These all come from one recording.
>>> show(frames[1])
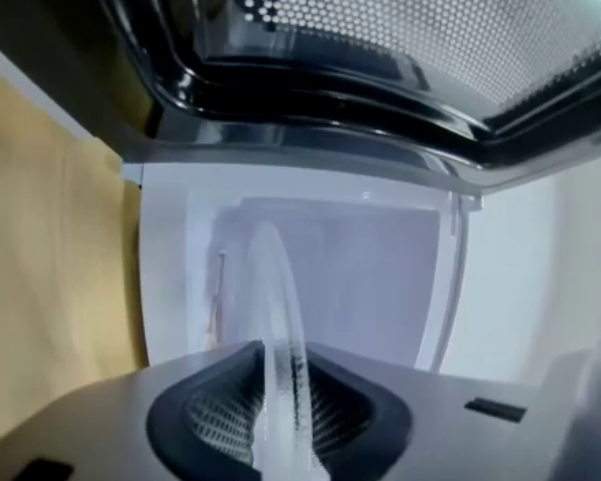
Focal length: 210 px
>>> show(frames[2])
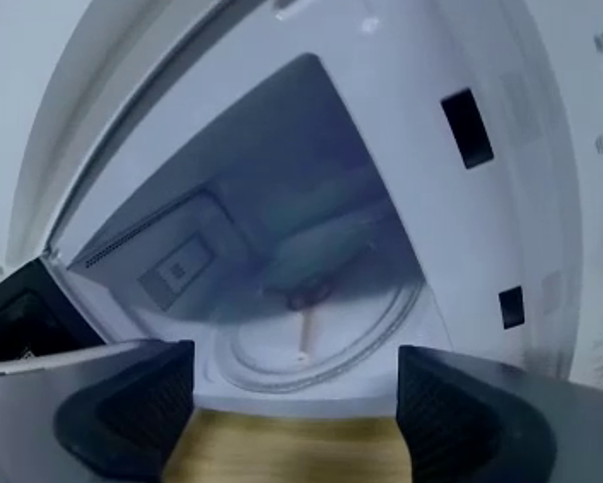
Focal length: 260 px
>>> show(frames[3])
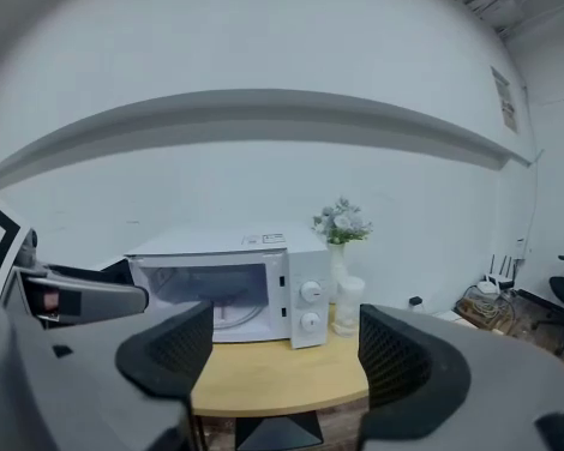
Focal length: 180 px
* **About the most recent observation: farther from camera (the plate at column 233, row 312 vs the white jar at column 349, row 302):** The plate.
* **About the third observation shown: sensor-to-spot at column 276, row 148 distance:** 74.7 cm.
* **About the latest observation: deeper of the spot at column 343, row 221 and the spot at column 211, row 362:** The spot at column 343, row 221.
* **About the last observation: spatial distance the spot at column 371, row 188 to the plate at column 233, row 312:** 78.9 cm.
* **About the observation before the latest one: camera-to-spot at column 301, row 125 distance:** 33.6 cm.
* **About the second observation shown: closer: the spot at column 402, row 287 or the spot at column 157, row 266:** The spot at column 402, row 287.
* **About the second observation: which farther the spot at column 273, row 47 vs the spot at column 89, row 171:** The spot at column 89, row 171.
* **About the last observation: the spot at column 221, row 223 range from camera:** 77.6 cm.
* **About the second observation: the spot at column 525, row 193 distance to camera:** 6.2 cm.
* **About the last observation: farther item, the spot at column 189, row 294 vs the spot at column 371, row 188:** The spot at column 371, row 188.
